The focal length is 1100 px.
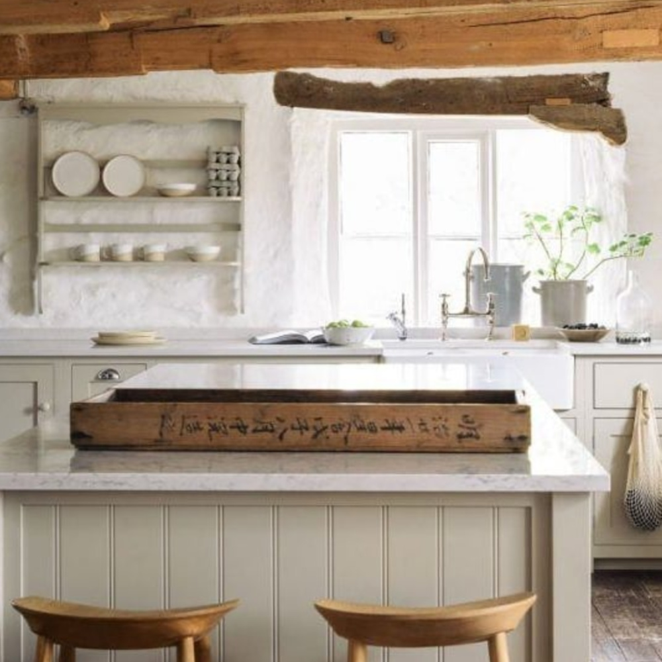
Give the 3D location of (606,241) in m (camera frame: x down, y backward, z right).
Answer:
(-0.46, -5.61, 1.41)

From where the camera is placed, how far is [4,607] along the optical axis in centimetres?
201

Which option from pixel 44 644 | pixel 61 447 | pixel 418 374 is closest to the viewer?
pixel 44 644

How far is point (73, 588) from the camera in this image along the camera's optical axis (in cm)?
201

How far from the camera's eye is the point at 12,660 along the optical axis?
6.62ft

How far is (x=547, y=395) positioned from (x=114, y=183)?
2401mm

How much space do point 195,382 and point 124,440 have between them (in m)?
0.45

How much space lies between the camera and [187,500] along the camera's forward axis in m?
1.99

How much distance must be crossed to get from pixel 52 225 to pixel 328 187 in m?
1.42

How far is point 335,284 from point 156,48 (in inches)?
60.6

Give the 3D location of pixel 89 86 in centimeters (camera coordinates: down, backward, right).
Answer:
(-125, -561, -123)

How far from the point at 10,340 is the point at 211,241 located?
3.71ft

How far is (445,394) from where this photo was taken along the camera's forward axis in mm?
2340

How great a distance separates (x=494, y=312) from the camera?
5629mm

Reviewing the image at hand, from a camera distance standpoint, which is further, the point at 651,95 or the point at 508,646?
the point at 651,95

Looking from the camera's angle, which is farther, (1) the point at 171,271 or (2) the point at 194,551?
(1) the point at 171,271

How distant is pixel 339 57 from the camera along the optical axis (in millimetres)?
5133

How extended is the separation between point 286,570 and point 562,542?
0.50 metres

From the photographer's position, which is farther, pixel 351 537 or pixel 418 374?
pixel 418 374

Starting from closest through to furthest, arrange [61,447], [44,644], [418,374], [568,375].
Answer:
[44,644], [61,447], [418,374], [568,375]

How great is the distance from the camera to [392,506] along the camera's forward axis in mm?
1988

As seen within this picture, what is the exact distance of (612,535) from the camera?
4.94 meters

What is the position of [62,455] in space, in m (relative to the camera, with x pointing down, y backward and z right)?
(0.24, -2.11, -0.52)
